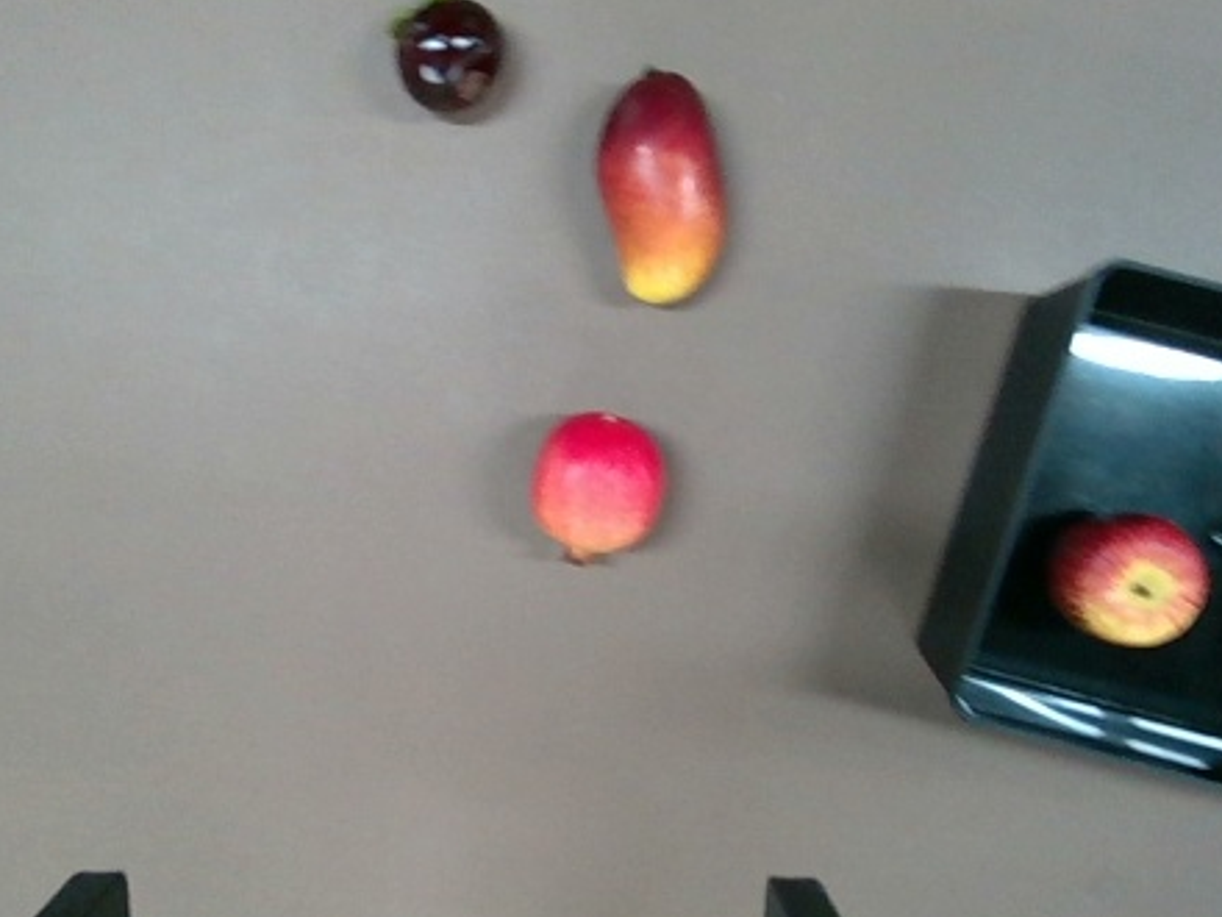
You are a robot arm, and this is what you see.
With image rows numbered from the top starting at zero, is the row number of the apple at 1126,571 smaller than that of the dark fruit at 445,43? no
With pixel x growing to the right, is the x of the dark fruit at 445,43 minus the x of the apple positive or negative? negative
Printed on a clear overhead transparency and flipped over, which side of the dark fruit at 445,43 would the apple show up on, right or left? left
